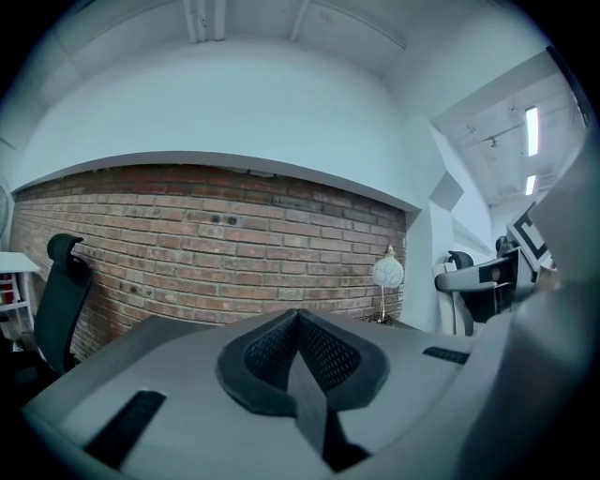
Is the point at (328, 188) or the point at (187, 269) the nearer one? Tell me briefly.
Should be the point at (187, 269).
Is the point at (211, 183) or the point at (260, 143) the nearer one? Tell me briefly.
Should be the point at (260, 143).
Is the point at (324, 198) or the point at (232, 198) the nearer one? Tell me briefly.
Should be the point at (232, 198).
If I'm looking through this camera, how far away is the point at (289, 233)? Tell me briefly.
Roughly 61.2 centimeters.
